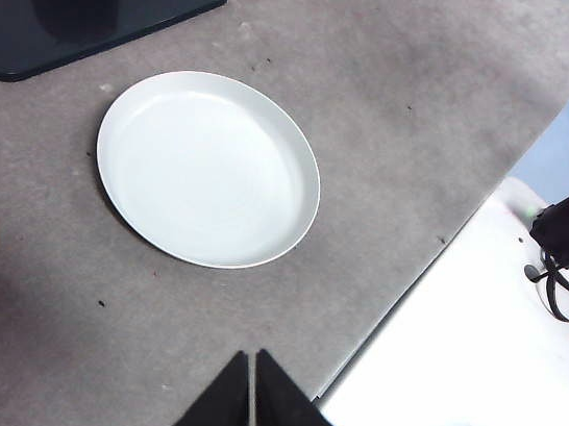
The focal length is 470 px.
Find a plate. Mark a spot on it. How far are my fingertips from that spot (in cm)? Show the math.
Where the fingertips would meet: at (256, 364), depth ≈ 12.3 cm
Plate: at (208, 169), depth ≈ 40.0 cm
Forward = object depth - fingertip depth = 40.0 - 12.3 = 27.7 cm
Right of the fingertips ≈ -3.8 cm
Down from the fingertips ≈ -9.8 cm
Distance = √(forward² + right² + down²) = √(27.7² + (-3.8)² + (-9.8)²) = 29.6 cm
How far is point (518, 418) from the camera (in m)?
0.411
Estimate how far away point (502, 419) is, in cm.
40.4
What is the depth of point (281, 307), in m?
0.375
